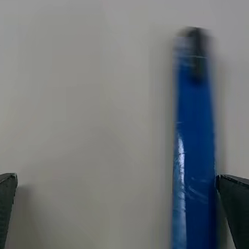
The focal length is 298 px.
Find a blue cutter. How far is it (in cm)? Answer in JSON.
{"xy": [193, 181], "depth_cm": 9.9}
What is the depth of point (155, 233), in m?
0.098
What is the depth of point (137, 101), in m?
0.111
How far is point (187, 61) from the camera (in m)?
0.111
